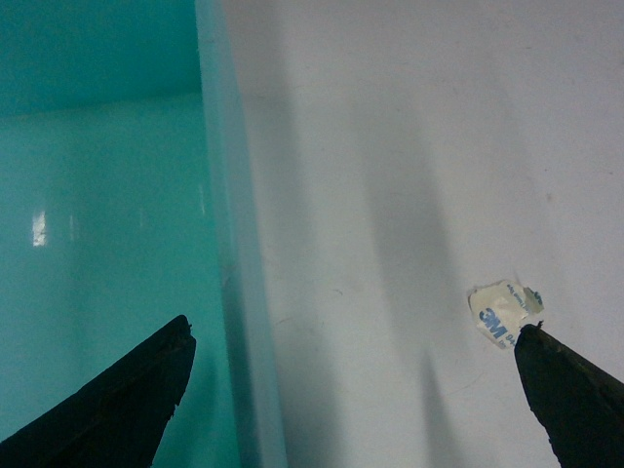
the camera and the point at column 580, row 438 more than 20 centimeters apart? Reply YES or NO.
NO

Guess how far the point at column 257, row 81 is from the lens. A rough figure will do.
~19 centimeters

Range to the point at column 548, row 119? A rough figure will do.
~19 centimeters

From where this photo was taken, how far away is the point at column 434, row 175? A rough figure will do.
~18 centimeters

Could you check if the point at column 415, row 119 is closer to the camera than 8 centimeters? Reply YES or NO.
NO

